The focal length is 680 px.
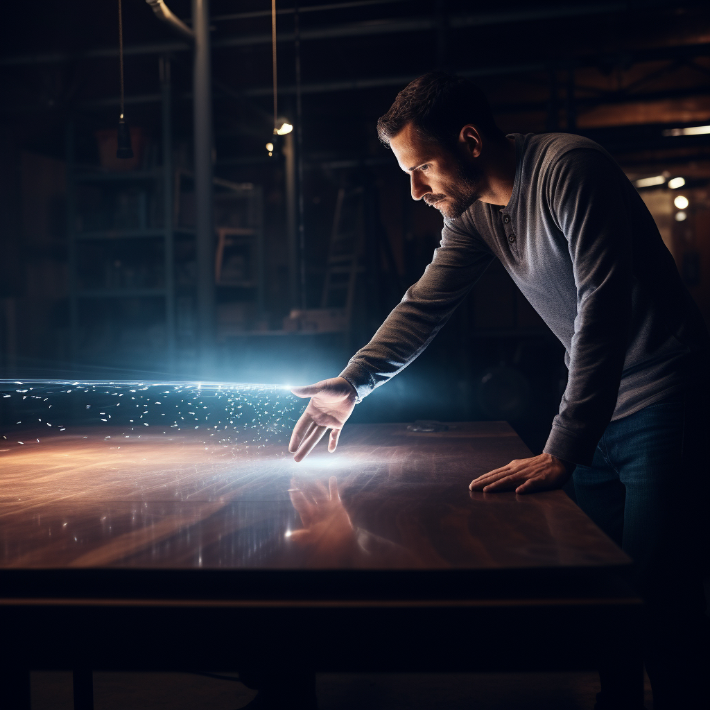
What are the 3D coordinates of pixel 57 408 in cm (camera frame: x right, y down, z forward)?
(-196, 35, 449)

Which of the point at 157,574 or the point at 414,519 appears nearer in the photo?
the point at 157,574

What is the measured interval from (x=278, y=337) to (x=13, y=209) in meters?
4.21

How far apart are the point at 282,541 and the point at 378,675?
2155 millimetres

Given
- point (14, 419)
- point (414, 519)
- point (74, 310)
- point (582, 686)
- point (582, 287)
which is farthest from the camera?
point (74, 310)

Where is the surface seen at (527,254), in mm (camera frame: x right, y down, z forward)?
(422, -246, 1661)

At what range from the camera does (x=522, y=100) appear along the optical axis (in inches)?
396

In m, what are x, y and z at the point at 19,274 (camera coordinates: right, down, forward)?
(-3.85, -0.92, 7.81)

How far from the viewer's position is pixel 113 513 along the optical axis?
1133 mm

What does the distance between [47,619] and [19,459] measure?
119cm

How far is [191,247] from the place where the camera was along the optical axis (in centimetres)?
702

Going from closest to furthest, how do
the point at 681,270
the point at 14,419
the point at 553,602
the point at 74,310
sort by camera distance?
the point at 553,602, the point at 14,419, the point at 74,310, the point at 681,270

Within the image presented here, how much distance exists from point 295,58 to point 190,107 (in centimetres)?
174

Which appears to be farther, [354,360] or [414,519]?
[354,360]

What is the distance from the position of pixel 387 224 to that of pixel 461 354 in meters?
4.57

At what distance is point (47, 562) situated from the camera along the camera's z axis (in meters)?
0.83

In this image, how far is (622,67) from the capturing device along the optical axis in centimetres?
665

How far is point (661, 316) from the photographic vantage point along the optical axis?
59.4 inches

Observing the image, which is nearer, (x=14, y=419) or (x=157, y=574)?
(x=157, y=574)

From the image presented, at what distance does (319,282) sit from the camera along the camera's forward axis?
10820 mm

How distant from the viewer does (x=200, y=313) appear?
16.6ft

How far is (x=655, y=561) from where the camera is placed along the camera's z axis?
1401 millimetres

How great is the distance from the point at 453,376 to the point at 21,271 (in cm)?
506
